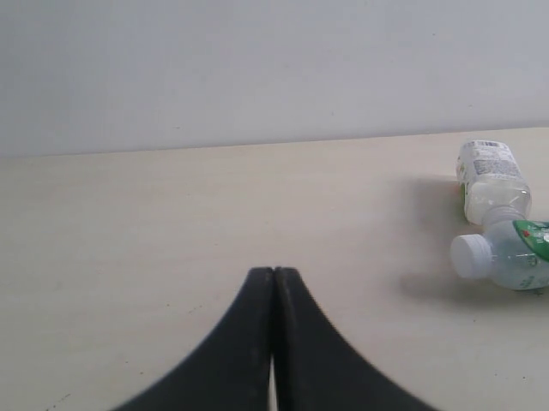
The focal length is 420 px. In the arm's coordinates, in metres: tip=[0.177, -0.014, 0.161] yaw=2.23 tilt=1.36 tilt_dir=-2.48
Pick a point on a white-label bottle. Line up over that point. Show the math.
White-label bottle: pixel (496, 196)
Where the gripper would land: below the picture
Gap right in the picture ≈ 0.241 m
Gap up in the picture ≈ 0.300 m
Picture right, in the arm's axes = (cos(yaw), sin(yaw)) = (cos(2.23), sin(2.23)) = (-0.612, 0.790)
Picture up, in the arm's axes = (-sin(yaw), cos(yaw)) = (-0.790, -0.612)
Move = gap right · picture right + gap up · picture up = 0.241 · (-0.612, 0.790) + 0.300 · (-0.790, -0.612) = (-0.384, 0.007) m
New position = tip + move = (0.177, -0.014) + (-0.384, 0.007) = (-0.207, -0.007) m
Distance to move = √((-0.384)² + 0.007²) = 0.384 m
Lined up before the move (within 0.02 m)? 0.384 ≥ 0.02, so no
